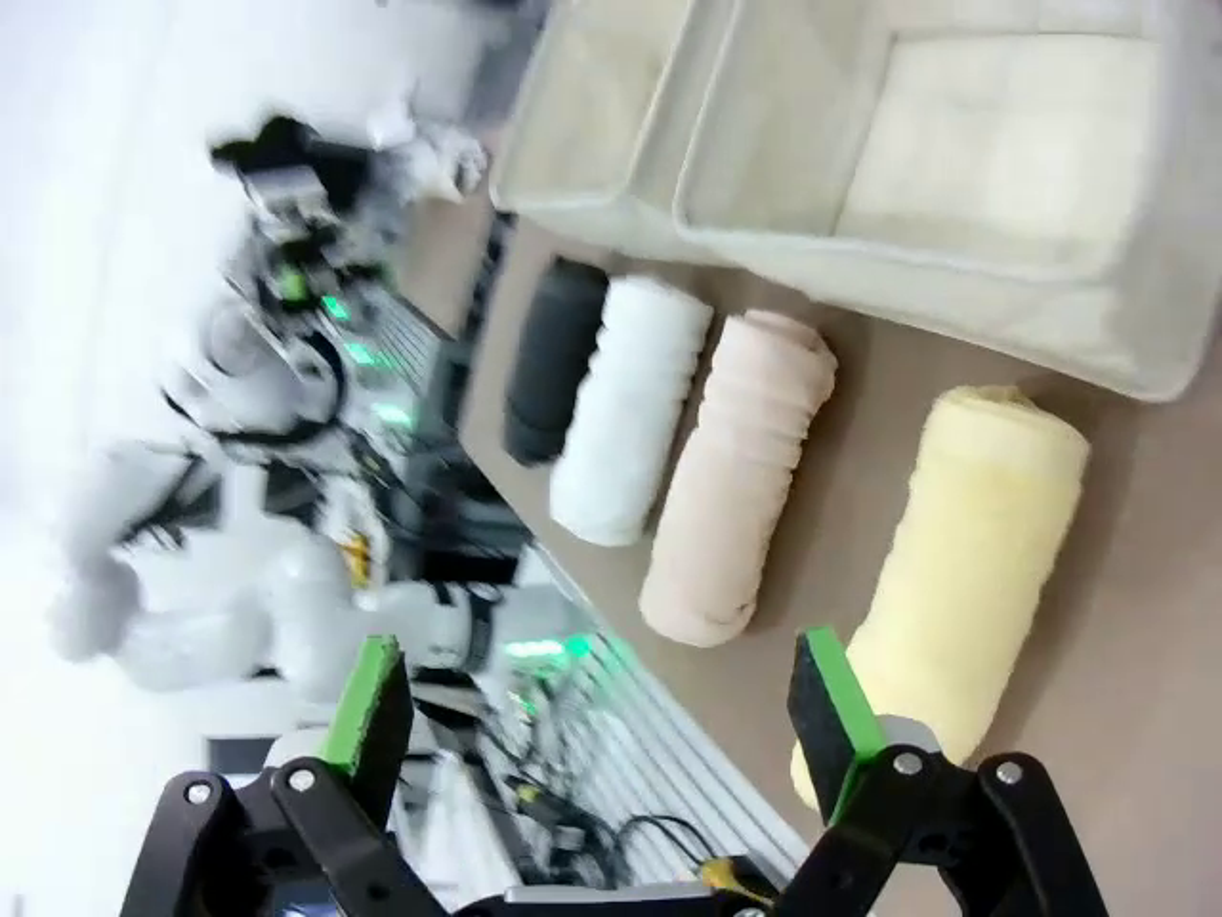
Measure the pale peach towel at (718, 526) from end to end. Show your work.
True size ~ 21.2 cm
Endpoints: (678, 641), (791, 320)
Size in pixels = sqrt((791 - 678)**2 + (641 - 320)**2) = 340 px
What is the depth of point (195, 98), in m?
3.24
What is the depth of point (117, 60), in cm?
289.9
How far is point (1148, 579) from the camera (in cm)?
23.9
